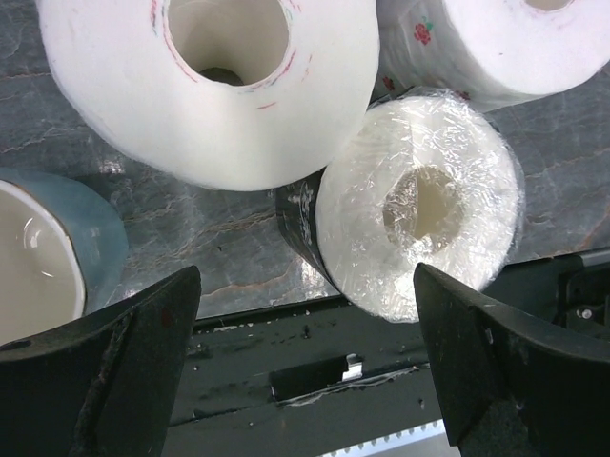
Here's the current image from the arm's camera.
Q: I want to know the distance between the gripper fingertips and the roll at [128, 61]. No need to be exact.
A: 10 cm
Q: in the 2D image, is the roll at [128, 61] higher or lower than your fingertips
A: higher
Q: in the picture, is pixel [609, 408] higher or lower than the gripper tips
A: lower
